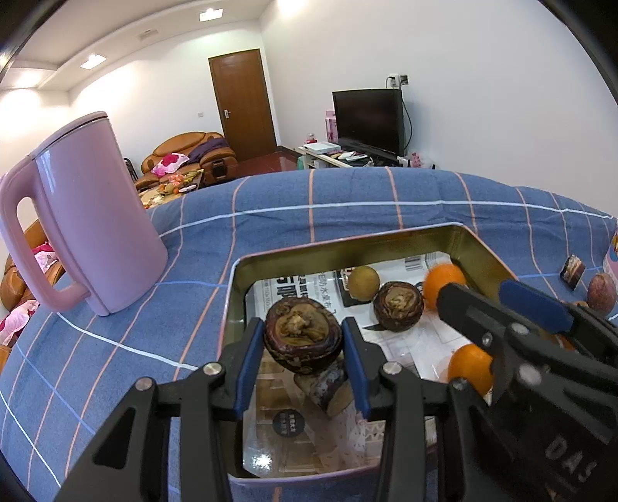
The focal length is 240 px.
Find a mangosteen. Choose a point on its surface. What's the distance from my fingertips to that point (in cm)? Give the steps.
Where the fingertips would meet: pixel (301, 326), depth ≈ 13.1 cm
Mangosteen: pixel (303, 338), depth ≈ 10.4 cm
Forward = object depth − fingertip depth = 10.4 − 13.1 = -2.7 cm
Right of the fingertips ≈ 0.1 cm
Down from the fingertips ≈ -0.1 cm
Straight-line distance = √(forward² + right² + down²) = √((-2.7)² + 0.1² + (-0.1)²) = 2.7 cm
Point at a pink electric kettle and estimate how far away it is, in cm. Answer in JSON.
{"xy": [106, 246], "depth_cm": 18.4}
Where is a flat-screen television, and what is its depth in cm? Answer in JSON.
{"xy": [370, 116], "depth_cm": 133.5}
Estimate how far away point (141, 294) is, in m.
0.228
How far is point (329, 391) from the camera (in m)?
0.105
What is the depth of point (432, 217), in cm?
21.3
